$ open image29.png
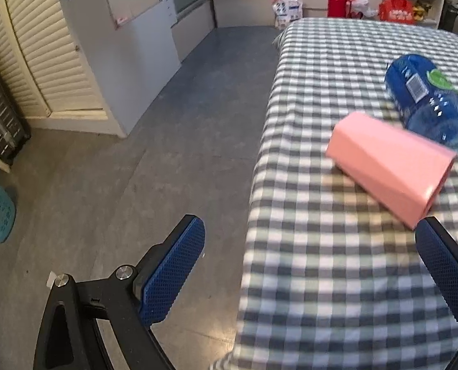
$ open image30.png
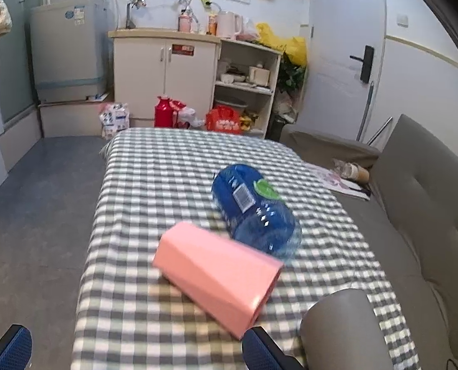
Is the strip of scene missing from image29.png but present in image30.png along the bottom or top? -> Top
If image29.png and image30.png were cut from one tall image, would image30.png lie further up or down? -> Up
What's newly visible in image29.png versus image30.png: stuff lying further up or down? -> Down
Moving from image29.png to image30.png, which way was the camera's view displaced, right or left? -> Right
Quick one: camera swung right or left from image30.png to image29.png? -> Left
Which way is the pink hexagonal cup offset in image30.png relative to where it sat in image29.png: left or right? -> Left
